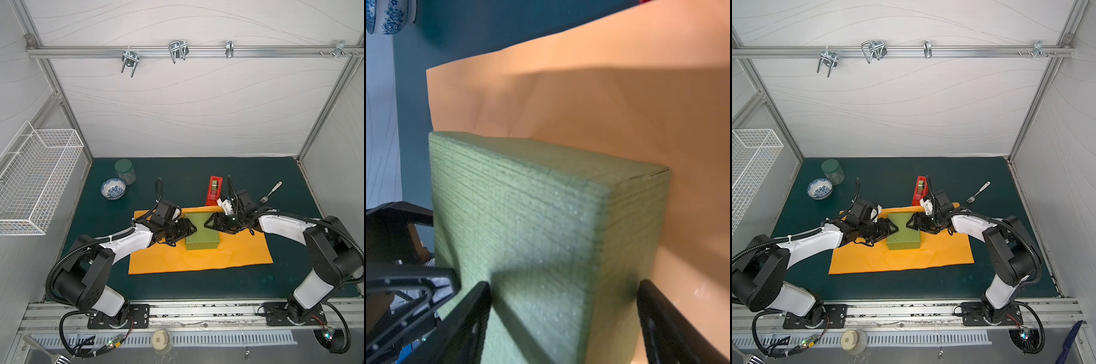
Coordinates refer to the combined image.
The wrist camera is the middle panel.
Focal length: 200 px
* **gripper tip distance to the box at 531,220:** 4.1 centimeters
